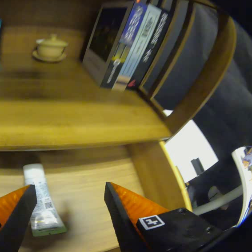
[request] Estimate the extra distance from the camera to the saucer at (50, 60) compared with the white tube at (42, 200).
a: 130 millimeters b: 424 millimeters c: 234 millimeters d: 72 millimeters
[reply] a
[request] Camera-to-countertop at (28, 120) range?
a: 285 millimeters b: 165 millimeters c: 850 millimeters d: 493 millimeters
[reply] b
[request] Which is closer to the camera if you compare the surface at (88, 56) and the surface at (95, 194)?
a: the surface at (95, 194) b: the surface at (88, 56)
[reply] a
